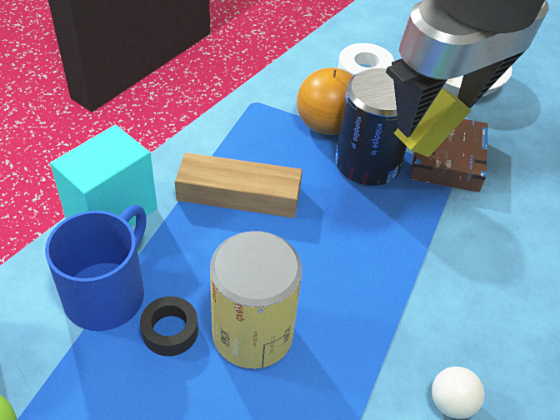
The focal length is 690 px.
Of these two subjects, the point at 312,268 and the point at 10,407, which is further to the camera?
the point at 312,268

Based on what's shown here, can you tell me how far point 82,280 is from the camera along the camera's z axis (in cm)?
56.5

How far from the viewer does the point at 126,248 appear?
64.0 cm

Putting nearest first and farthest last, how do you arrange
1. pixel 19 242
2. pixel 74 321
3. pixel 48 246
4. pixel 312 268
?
pixel 48 246 → pixel 74 321 → pixel 312 268 → pixel 19 242

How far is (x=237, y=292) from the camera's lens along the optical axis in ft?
1.742

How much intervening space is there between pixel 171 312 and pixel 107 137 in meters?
0.184

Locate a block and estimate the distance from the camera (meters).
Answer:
[238, 185], 0.710 meters

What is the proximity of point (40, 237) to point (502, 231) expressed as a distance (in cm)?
47.8

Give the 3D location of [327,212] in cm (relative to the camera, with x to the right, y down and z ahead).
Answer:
(5.1, 0.3, 73.4)

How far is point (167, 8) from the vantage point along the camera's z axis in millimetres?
1895

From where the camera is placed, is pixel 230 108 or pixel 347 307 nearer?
pixel 347 307

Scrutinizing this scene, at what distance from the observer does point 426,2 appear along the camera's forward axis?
1.545ft

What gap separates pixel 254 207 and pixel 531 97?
0.399 metres

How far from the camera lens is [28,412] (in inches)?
22.51

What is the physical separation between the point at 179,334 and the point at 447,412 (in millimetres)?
236

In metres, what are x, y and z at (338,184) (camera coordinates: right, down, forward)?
(0.064, -0.028, 0.761)

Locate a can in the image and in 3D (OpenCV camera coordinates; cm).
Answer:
(254, 298), at (-2.0, 6.8, 52.8)

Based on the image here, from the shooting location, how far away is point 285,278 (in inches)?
21.34

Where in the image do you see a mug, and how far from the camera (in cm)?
(97, 256), 66.0 cm

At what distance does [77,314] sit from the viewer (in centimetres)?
60.9
